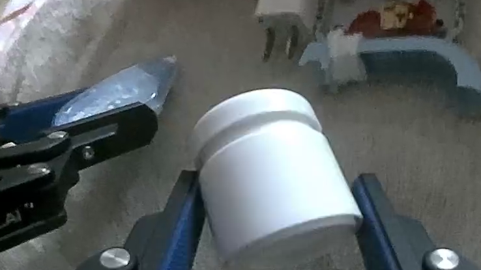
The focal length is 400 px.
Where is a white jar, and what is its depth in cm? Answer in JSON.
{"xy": [275, 169], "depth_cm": 9.7}
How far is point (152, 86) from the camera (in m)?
0.189
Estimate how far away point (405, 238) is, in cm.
8.0
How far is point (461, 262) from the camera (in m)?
0.070
